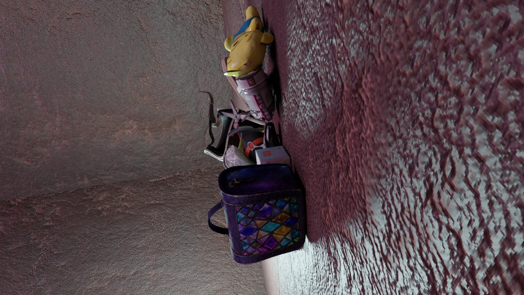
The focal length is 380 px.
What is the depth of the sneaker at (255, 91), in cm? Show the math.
Opposite edges: (250, 73), (268, 120)
Real size across the line of sight: about 14.0 cm
Size in the image = sqrt((268 - 250)^2 + (120 - 73)^2) = 50 px
Distance = focal length * real size / size in the image = 380 * 14.0 / 50 = 106.4 cm
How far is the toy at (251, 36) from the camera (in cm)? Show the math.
Opposite edges: (261, 20), (223, 74)
Real size across the line of sight: about 16.9 cm
Size in the image = sqrt((261 - 223)^2 + (74 - 20)^2) = 66 px
Distance = focal length * real size / size in the image = 380 * 16.9 / 66 = 97.3 cm
